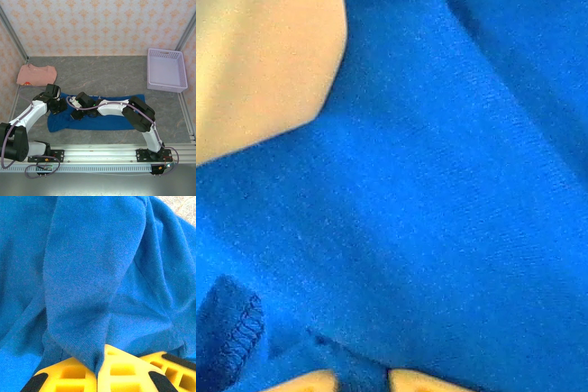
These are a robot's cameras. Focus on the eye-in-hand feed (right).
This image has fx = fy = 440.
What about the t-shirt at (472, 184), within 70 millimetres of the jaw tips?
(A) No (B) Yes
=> B
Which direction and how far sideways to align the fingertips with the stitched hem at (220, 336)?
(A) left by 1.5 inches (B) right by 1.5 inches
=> A
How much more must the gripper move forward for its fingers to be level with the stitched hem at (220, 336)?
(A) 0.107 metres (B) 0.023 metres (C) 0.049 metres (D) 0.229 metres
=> B
